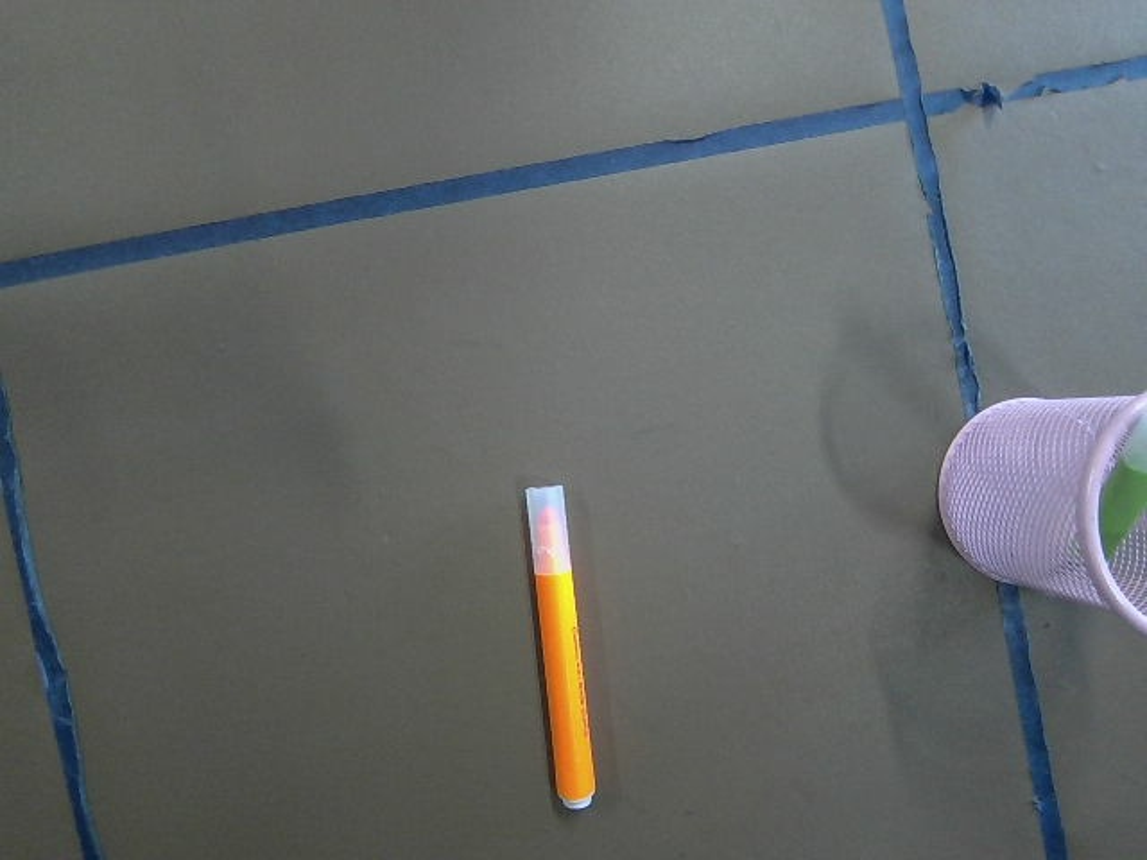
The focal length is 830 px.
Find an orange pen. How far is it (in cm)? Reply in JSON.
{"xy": [570, 748], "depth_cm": 34.3}
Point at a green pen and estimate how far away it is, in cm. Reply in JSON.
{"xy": [1117, 529], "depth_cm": 31.6}
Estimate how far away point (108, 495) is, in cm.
33.7
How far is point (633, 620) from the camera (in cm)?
35.5
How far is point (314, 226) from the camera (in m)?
0.344
